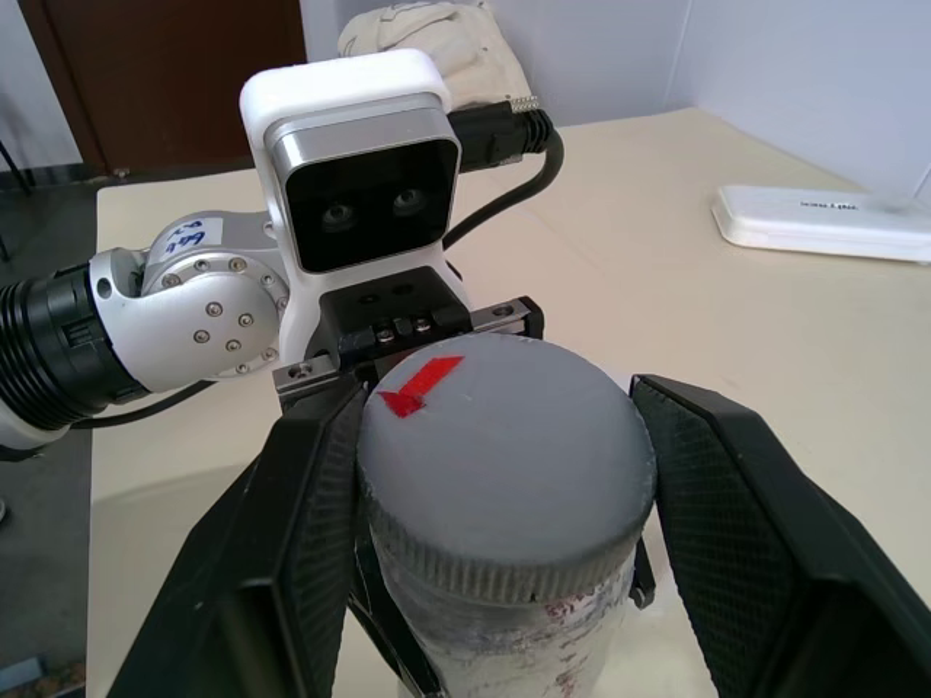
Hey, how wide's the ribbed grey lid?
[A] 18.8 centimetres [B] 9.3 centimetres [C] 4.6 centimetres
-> C
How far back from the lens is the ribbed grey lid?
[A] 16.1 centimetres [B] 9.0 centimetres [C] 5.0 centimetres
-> B
